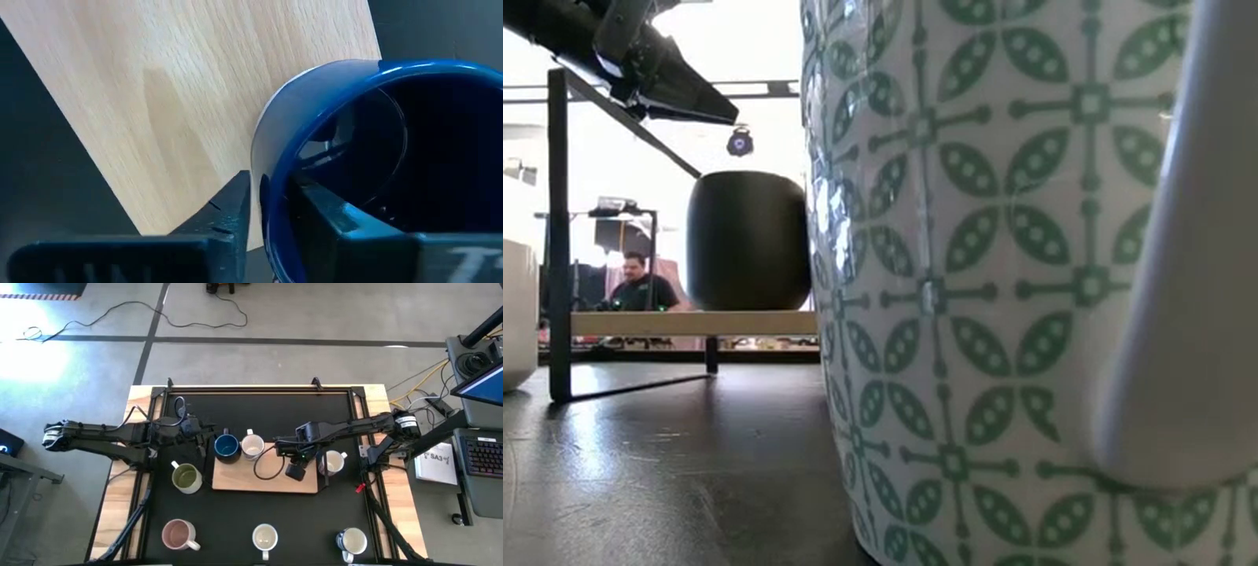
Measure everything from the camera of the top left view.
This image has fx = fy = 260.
The z-distance from the camera to the dark blue glazed ceramic mug at pixel [369, 157] is 170 mm.
Measured from the camera, the spot at pixel [382, 101] is 158 mm away.
The distance from the camera to the spot at pixel [476, 194] is 121 mm.
Between the spot at pixel [111, 129] and the spot at pixel [18, 135], the object deeper in the scene is the spot at pixel [18, 135].
The distance from the camera to the spot at pixel [398, 29] is 199 mm.
